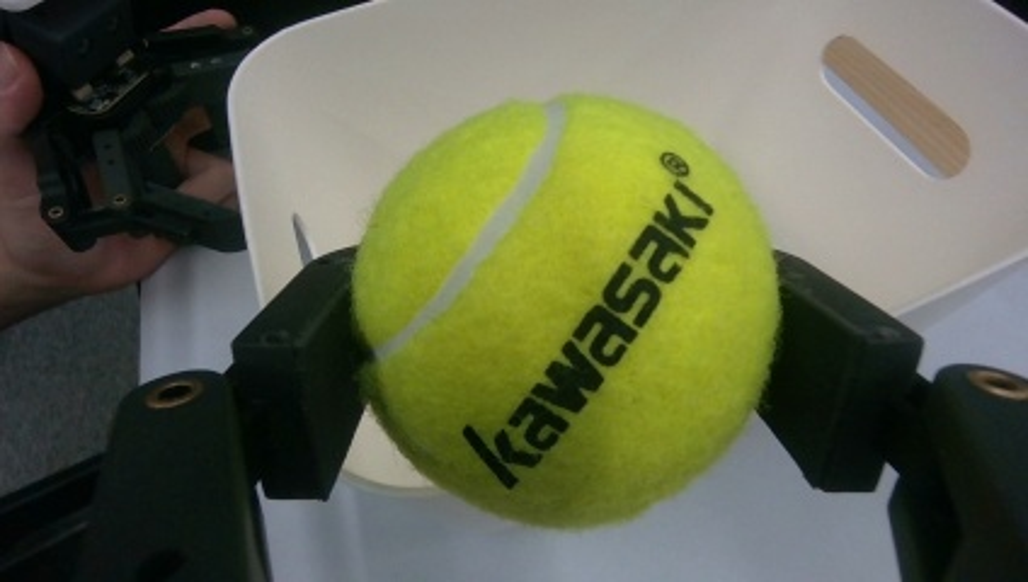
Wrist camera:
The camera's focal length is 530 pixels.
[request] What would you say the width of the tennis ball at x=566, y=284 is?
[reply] 0.061 m
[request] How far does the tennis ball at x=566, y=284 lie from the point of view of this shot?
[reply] 0.067 m
